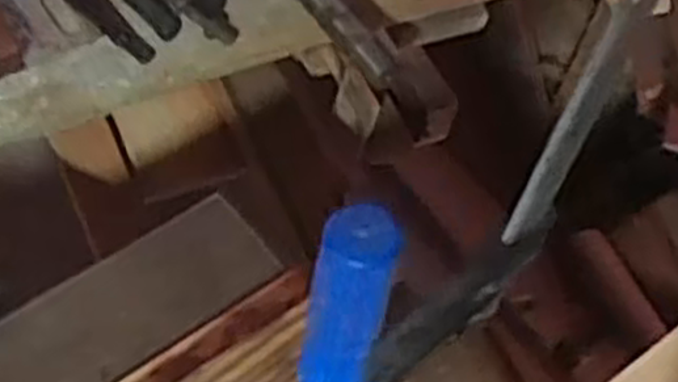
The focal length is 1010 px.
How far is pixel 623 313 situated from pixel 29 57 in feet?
3.02

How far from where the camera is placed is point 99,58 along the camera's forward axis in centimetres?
75.9

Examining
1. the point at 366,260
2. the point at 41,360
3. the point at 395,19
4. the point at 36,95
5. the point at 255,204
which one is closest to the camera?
the point at 366,260

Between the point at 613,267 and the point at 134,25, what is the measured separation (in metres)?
0.82

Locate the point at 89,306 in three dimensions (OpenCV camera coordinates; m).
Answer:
(-0.132, 0.061, 0.525)

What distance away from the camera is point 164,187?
3.013 feet

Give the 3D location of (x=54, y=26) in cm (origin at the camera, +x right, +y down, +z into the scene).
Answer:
(-22.0, -12.7, 76.6)

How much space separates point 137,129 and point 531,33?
717 mm

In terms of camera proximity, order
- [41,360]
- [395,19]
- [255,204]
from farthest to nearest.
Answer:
[255,204] → [395,19] → [41,360]

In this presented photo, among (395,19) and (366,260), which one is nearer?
(366,260)

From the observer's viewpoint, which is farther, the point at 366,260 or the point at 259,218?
the point at 259,218

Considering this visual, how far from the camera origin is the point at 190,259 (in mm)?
558

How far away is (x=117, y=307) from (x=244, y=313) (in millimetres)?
68

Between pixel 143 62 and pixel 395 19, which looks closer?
pixel 143 62

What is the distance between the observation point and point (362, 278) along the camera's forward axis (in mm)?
305

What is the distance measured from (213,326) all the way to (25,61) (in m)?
0.33

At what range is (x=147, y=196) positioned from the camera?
2.994 feet

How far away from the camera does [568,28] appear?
146.5 centimetres

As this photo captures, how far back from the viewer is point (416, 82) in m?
0.94

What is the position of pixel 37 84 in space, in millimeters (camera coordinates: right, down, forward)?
(-225, -80, 735)

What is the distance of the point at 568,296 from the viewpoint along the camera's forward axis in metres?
1.37

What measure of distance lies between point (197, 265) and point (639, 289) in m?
0.96

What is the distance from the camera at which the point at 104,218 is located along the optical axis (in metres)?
0.90
